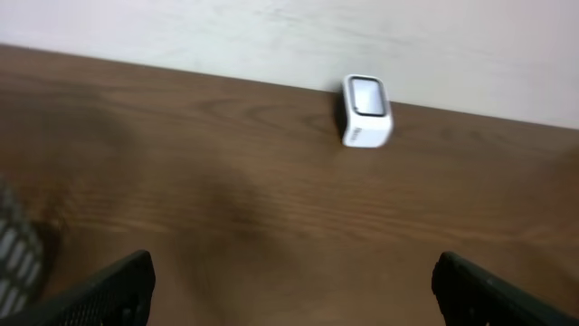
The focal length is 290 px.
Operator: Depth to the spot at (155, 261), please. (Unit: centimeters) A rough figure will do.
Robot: 36 cm.
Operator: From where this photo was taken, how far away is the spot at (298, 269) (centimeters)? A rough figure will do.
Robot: 39 cm.
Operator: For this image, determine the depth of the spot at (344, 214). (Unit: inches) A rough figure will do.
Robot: 18 in.
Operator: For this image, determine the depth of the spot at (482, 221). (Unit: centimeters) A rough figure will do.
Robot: 53 cm.
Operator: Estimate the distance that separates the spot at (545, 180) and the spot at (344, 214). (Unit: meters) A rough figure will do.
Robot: 0.52 m.
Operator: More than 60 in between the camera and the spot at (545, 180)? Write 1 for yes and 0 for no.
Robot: 0
